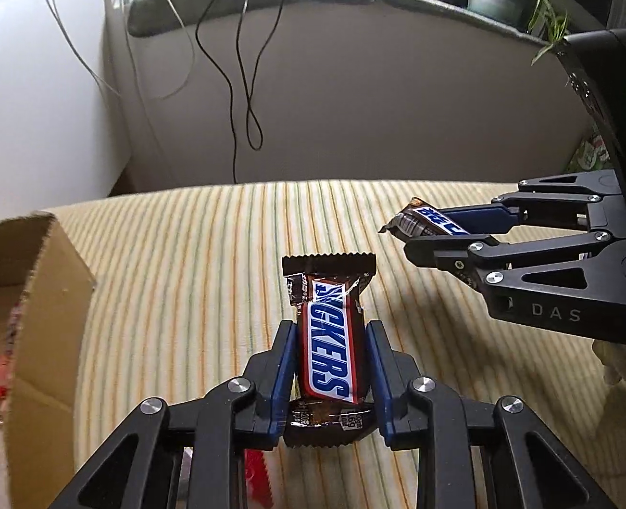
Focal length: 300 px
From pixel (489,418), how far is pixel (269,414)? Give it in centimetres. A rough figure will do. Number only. 6
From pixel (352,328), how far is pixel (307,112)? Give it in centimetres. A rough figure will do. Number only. 48
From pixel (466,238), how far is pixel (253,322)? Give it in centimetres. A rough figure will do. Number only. 12
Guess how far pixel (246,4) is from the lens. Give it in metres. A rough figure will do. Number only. 0.32
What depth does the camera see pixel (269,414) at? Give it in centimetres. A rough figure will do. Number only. 7
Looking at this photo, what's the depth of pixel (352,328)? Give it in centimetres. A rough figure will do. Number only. 11
